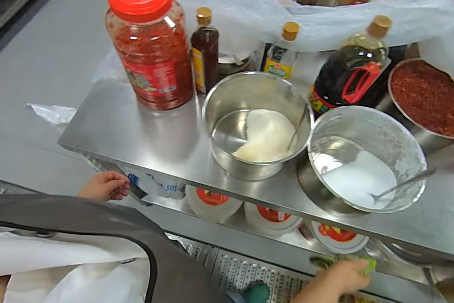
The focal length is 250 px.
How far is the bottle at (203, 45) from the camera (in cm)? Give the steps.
Endpoints: (204, 6), (204, 94)
Actual span ≈ 21.1 cm
Apparent span = 94 - 6 = 88 px
Depth = focal length × actual span / apparent span = 250 × 21.1 / 88 = 59.9 cm
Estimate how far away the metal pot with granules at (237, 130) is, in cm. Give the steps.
Endpoints: (202, 123), (313, 123)
Actual span ≈ 26.6 cm
Apparent span = 313 - 202 = 111 px
Depth = focal length × actual span / apparent span = 250 × 26.6 / 111 = 59.9 cm
